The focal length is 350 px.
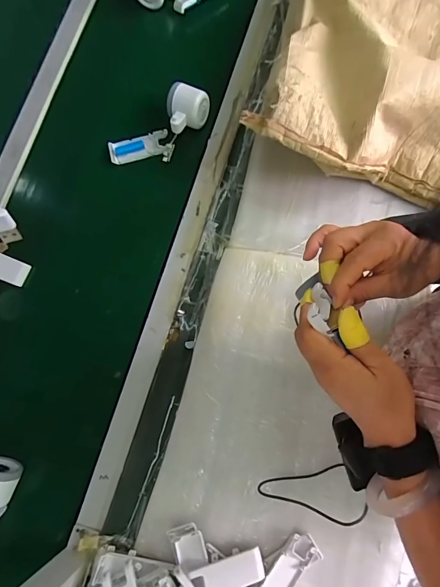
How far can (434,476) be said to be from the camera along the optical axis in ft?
0.792

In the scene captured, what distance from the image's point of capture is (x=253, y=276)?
0.548 metres

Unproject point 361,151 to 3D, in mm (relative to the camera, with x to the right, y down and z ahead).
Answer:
(203, -198, 484)

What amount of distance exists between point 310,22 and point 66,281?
554mm

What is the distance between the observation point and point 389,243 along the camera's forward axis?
272mm

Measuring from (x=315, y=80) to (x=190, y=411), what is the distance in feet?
1.658

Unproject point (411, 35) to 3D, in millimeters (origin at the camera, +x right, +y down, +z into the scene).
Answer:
(317, -418, 565)

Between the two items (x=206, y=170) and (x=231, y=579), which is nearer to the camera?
(x=231, y=579)

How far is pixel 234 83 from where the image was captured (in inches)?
25.27

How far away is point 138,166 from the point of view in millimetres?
640

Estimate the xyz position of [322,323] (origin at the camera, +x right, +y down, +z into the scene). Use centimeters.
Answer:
(8.6, 2.5, 27.3)

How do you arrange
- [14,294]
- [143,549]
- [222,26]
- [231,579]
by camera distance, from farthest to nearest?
[222,26] → [14,294] → [143,549] → [231,579]

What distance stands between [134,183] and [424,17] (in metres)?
0.545

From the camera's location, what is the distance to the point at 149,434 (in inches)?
20.42

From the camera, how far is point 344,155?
489 mm

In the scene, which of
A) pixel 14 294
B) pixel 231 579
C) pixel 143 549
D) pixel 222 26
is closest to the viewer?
pixel 231 579

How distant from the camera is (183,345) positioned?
55.0 centimetres

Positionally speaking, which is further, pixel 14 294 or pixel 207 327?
pixel 14 294

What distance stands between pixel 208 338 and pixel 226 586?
0.332 meters

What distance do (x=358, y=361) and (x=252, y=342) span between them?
0.904ft

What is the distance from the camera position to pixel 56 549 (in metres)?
0.506

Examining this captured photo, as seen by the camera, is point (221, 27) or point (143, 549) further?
point (221, 27)

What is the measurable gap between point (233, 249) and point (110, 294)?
0.217m
